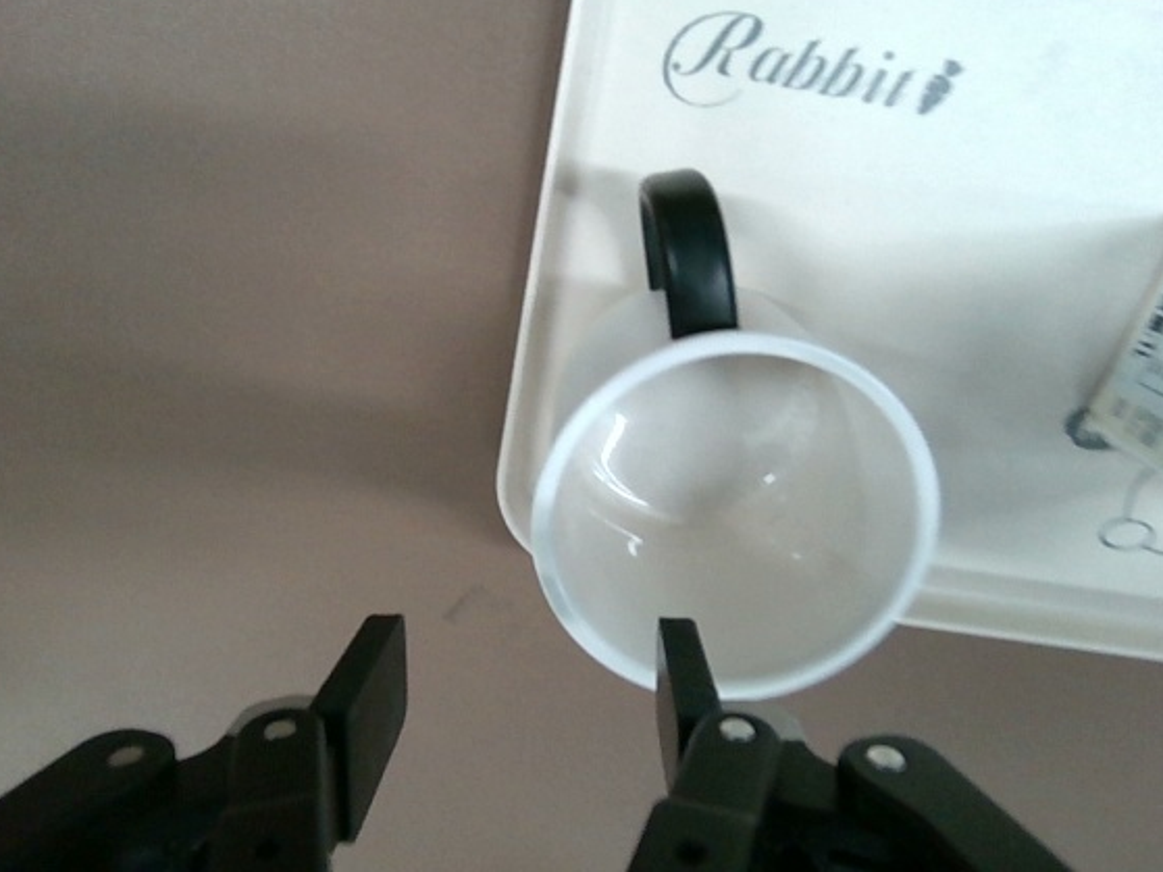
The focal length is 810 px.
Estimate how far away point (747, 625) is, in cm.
22.3
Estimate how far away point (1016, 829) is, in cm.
9.4
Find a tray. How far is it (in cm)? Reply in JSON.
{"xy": [958, 113], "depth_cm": 24.1}
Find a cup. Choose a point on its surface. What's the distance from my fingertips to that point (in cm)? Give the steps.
Where the fingertips would meet: at (528, 686), depth ≈ 16.4 cm
Cup: at (735, 481), depth ≈ 27.7 cm
Forward = object depth - fingertip depth = 27.7 - 16.4 = 11.3 cm
Right of the fingertips ≈ 6.4 cm
Down from the fingertips ≈ -2.8 cm
Straight-line distance = sqrt(forward^2 + right^2 + down^2) = sqrt(11.3^2 + 6.4^2 + (-2.8)^2) = 13.3 cm
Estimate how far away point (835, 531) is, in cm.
22.9
